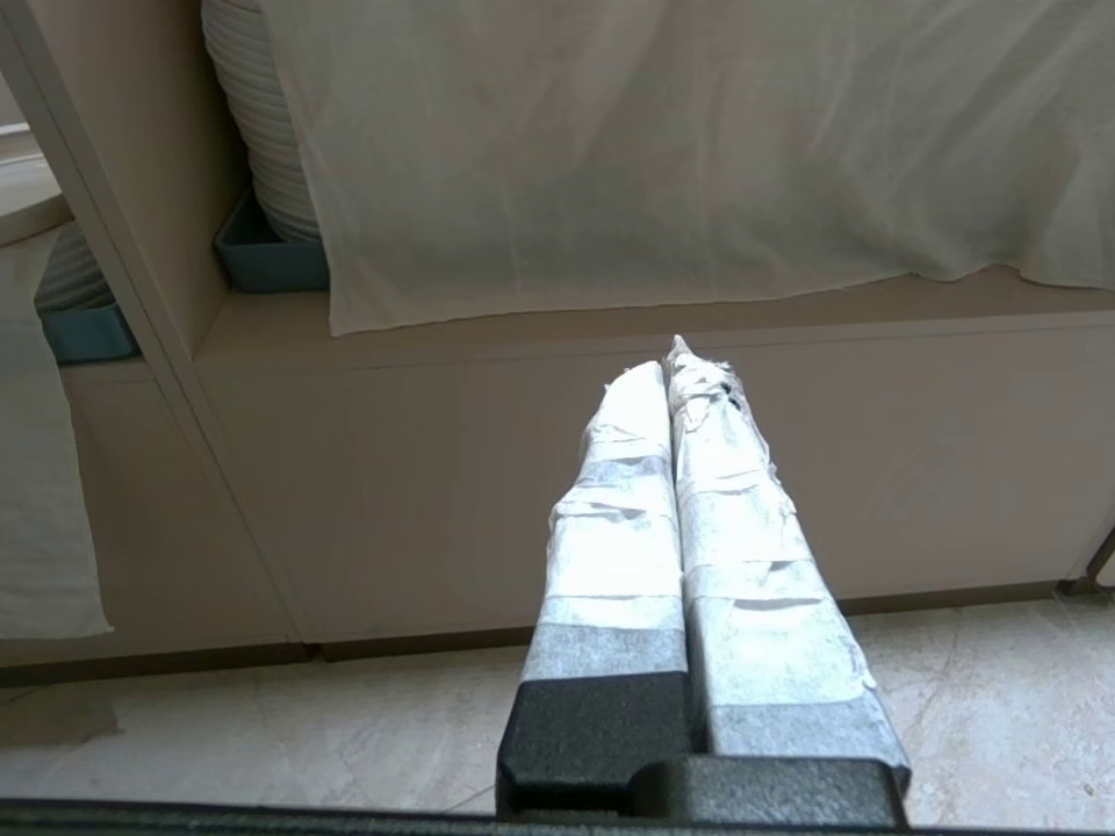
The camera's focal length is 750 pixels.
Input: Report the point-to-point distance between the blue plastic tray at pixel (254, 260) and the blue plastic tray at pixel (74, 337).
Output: The estimated distance from the blue plastic tray at pixel (74, 337) to the blue plastic tray at pixel (254, 260) is 13.3 cm.
